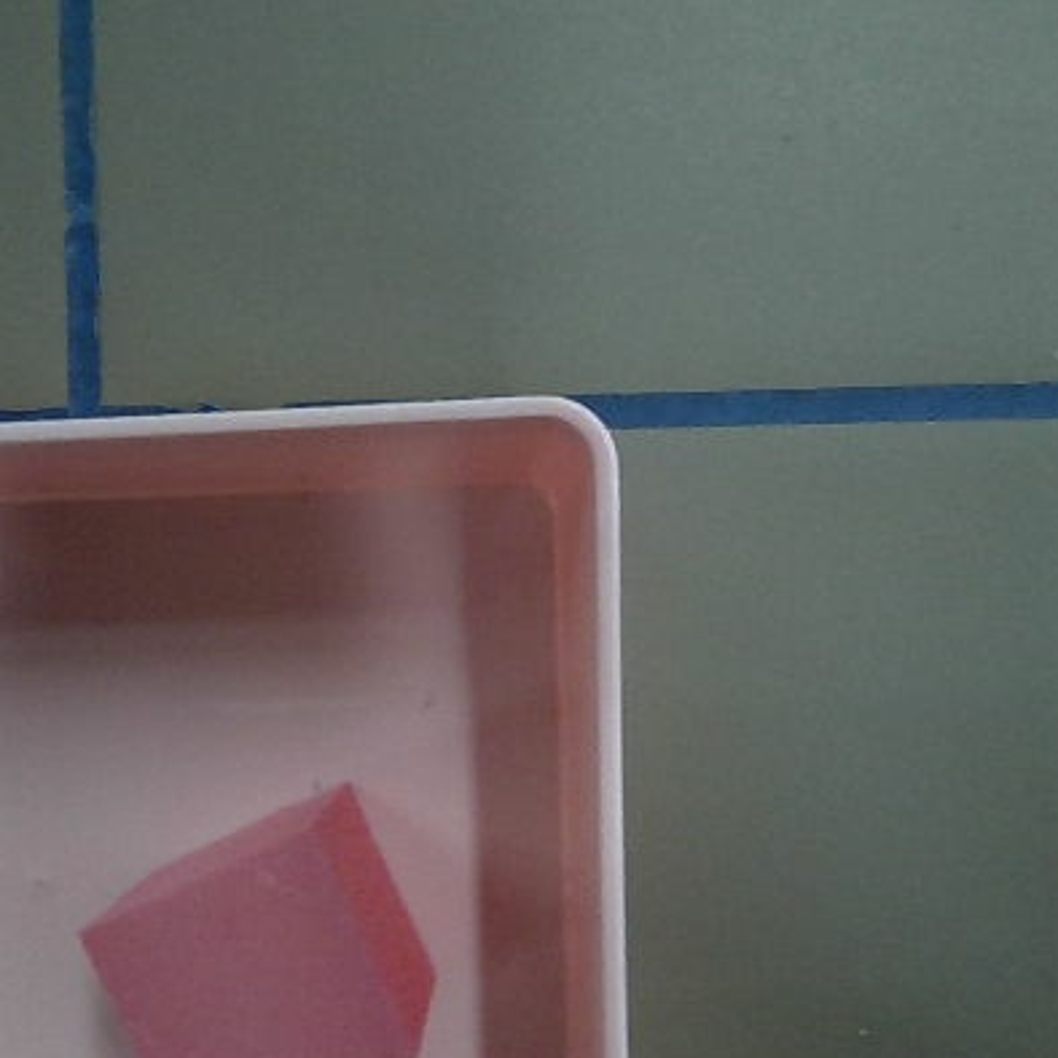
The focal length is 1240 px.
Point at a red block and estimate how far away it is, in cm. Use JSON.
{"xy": [264, 968], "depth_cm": 29.5}
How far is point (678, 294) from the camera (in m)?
0.353
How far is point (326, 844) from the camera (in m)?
0.298
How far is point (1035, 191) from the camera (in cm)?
34.7
